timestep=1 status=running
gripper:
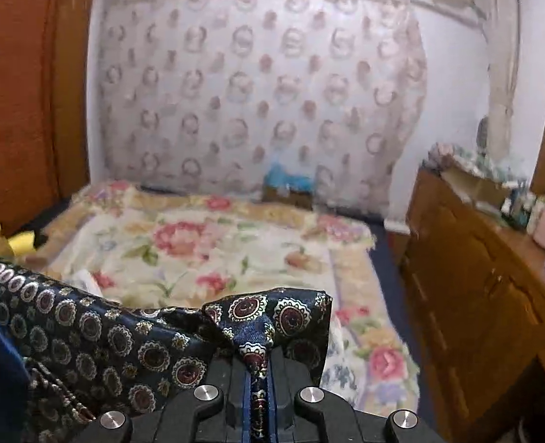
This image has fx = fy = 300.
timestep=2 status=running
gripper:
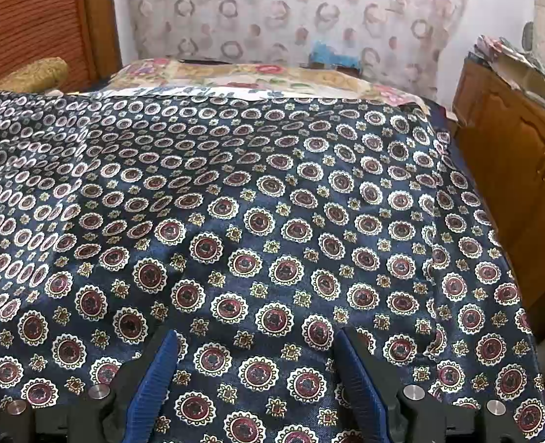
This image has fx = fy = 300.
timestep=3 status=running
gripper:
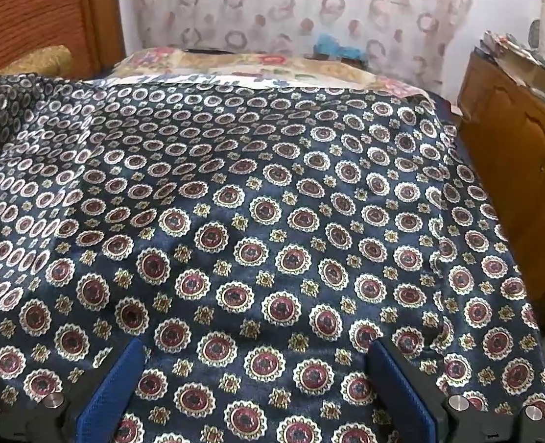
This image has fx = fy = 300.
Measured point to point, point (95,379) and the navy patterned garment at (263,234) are 0.1 meters apart.
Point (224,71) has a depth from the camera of 1.1 meters.
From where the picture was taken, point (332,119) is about 0.2 meters away.
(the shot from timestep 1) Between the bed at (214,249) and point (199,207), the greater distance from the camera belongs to point (199,207).
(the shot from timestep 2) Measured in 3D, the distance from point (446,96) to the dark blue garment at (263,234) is 2.2 meters.
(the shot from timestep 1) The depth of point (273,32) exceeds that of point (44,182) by 0.6 meters.
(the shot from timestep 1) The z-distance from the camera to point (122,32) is 1.7 meters.
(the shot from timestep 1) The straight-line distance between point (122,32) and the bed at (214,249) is 1.8 meters.
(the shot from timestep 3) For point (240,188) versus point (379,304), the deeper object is point (240,188).
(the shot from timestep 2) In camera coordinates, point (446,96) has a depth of 1.7 meters.
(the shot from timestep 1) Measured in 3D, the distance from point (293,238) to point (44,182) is 1.2 meters.
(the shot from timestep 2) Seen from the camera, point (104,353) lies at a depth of 0.1 meters.
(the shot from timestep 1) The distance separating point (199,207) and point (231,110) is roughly 0.9 meters.
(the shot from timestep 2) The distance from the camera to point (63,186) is 0.2 meters.
